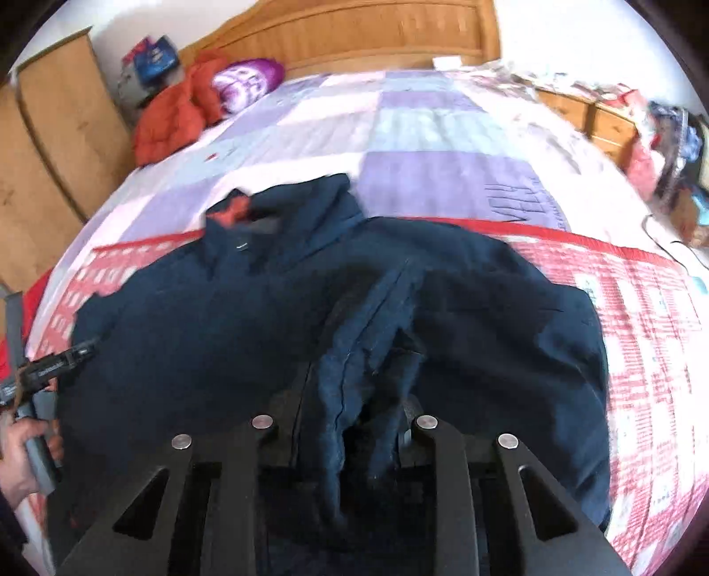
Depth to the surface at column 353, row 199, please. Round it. 0.28 m
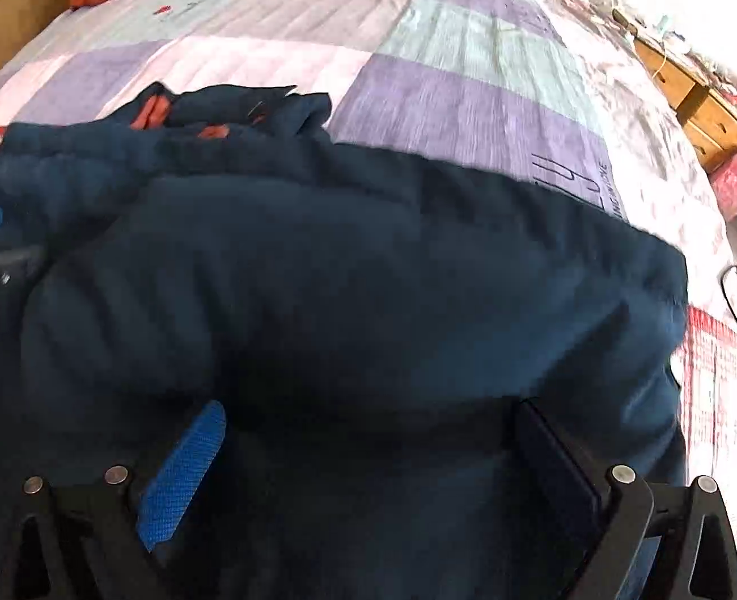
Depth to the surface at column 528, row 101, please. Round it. 0.34 m
